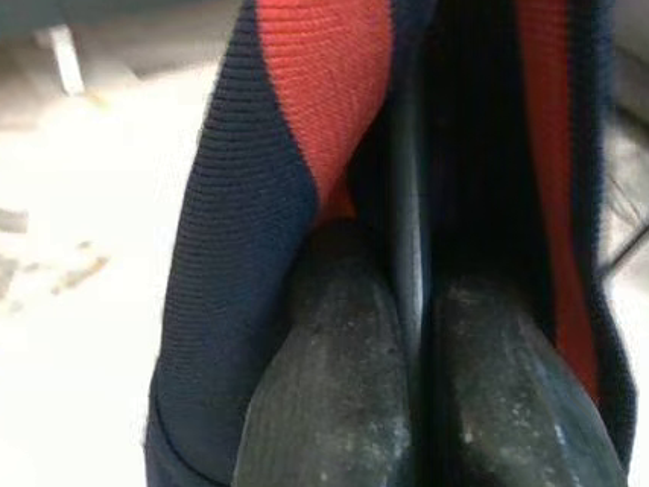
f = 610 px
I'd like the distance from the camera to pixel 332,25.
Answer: 0.065 m or so.
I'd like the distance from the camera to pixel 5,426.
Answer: 0.837 m or so.
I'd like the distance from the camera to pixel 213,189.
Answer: 0.075 m or so.
